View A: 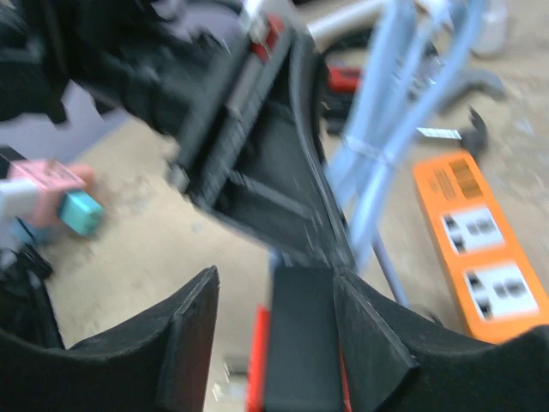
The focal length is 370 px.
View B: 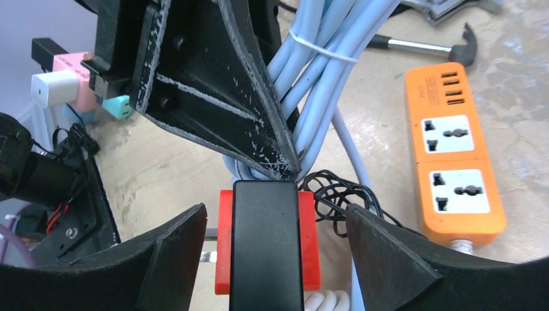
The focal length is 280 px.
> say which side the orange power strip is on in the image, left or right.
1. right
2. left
1. right
